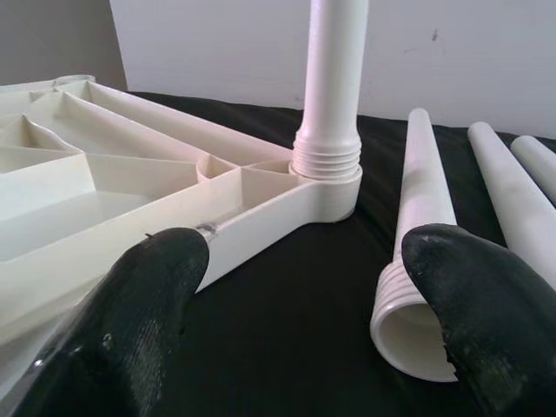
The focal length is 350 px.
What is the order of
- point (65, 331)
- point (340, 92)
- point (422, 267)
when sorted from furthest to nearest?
point (340, 92), point (422, 267), point (65, 331)

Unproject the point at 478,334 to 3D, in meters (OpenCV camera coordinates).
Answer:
(0.039, 0.025, 0.070)

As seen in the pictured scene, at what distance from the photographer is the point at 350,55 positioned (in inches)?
8.76

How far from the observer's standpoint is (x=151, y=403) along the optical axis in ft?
0.215

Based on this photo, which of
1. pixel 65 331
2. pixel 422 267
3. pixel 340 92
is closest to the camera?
pixel 65 331

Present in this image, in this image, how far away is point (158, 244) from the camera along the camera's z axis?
0.083 meters

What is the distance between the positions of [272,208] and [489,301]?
164 millimetres

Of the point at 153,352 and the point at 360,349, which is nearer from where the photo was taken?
the point at 153,352

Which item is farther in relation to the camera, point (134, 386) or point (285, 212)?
point (285, 212)

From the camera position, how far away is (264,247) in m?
0.234

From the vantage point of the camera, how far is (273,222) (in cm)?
23.1

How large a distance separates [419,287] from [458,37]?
0.491m

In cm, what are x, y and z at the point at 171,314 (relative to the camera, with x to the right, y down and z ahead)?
(-2.3, 2.2, 7.4)

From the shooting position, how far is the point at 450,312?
0.078 metres

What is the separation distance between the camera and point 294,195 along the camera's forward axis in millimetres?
239

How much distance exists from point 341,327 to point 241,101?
0.500 metres

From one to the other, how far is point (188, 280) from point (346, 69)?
18.9 centimetres

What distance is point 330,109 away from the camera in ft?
0.774

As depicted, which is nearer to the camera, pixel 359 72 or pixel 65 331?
pixel 65 331

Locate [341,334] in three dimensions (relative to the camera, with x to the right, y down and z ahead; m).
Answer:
(0.031, 0.063, 0.176)

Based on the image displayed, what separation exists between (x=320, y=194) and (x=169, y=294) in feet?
0.622

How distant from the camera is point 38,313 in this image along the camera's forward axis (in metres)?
0.172

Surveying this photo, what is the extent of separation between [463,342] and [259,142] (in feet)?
0.814
